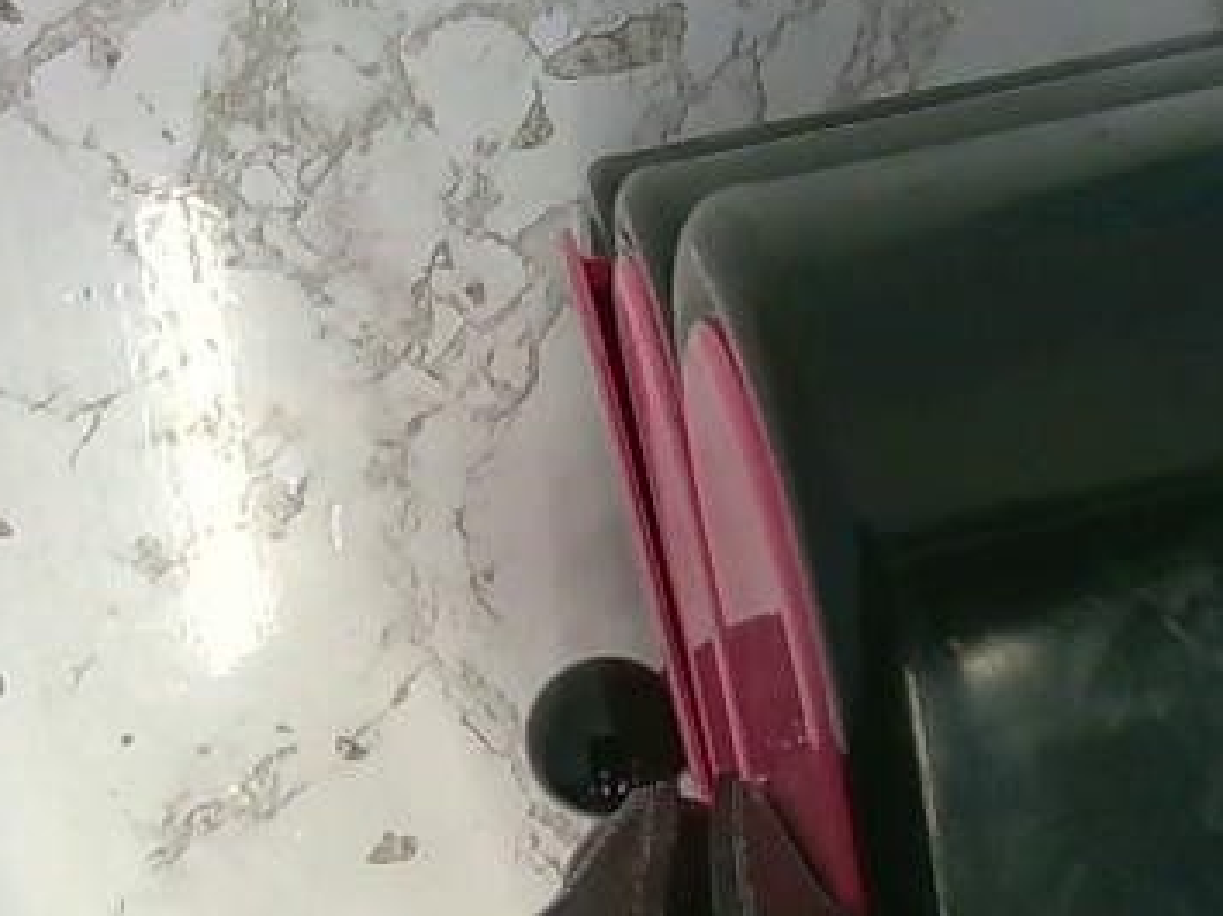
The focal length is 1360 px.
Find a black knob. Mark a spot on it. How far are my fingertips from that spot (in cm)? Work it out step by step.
Where the fingertips would meet: pixel (692, 817), depth ≈ 14.9 cm
Black knob: pixel (599, 720), depth ≈ 21.3 cm
Ahead = object depth - fingertip depth = 21.3 - 14.9 = 6.4 cm
Right of the fingertips ≈ -1.5 cm
Down from the fingertips ≈ -0.7 cm
Total distance = √(ahead² + right² + down²) = √(6.4² + (-1.5)² + (-0.7)²) = 6.6 cm
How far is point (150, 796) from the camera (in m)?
0.279
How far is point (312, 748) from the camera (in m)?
0.281
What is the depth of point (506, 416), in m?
0.263
